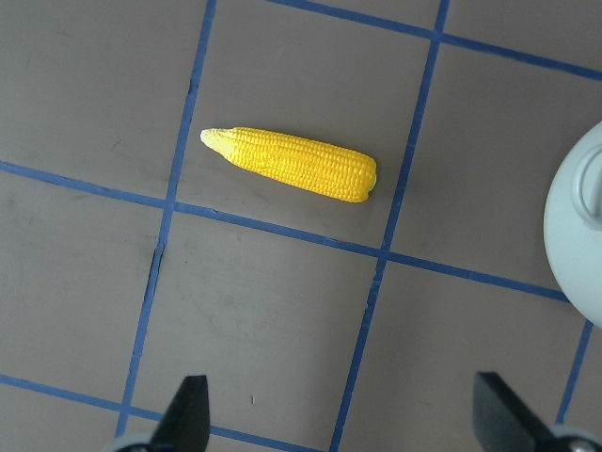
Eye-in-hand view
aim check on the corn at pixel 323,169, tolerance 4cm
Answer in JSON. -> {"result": false}
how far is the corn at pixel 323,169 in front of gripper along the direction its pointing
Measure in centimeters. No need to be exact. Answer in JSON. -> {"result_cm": 27}
